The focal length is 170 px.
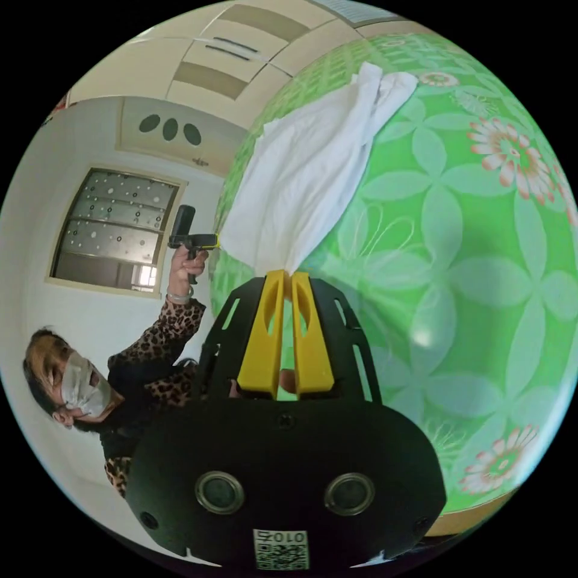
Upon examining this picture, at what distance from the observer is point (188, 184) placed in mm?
1741

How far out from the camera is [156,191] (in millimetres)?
1525

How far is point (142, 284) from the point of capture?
58.79 inches

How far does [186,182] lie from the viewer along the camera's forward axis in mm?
1717

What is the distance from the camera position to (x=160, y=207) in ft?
5.209

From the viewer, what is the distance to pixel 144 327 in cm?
146.5

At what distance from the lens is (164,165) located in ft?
4.873
